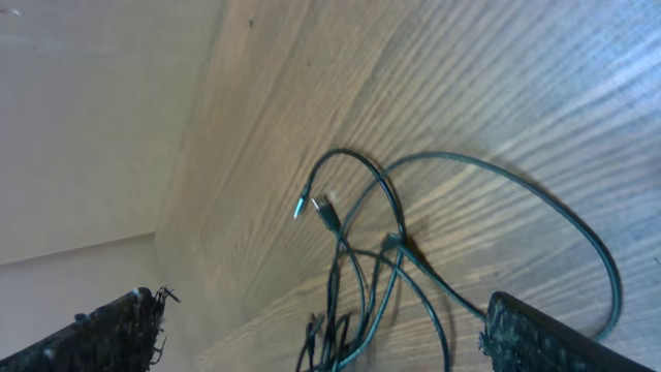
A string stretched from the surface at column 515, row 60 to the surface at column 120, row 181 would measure 75.5 cm.
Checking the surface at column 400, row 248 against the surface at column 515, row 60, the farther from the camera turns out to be the surface at column 400, row 248.
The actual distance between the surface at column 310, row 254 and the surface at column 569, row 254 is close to 27.0 cm.
